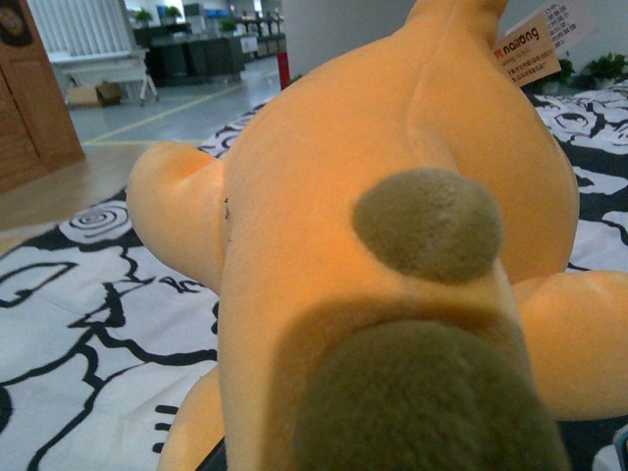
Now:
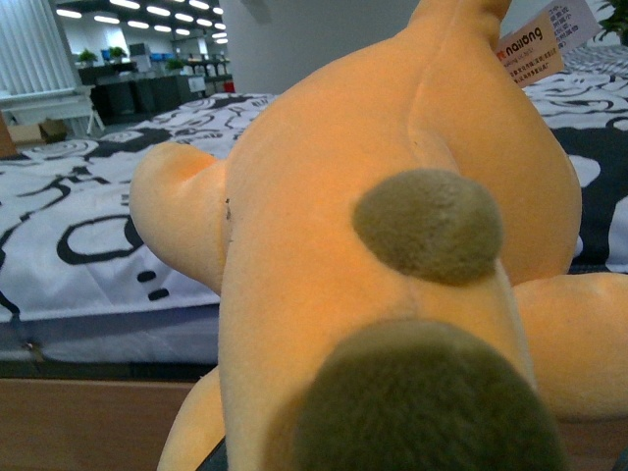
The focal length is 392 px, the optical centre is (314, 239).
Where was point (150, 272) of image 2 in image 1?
out of view
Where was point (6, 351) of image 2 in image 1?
out of view
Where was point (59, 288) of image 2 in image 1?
out of view
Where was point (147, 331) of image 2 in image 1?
out of view
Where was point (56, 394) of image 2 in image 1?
out of view
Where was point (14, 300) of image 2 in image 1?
out of view
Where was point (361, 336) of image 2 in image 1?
moved
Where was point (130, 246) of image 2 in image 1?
out of view
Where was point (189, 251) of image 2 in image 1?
moved
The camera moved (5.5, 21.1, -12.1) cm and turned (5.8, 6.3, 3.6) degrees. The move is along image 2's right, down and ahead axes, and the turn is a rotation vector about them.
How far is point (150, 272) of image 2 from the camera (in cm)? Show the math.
Match in image 1: out of view, so can't triangulate
Depth by eye ≈ 28.5 cm
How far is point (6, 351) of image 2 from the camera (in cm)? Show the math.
Match in image 1: out of view, so can't triangulate
Depth by eye ≈ 32.8 cm
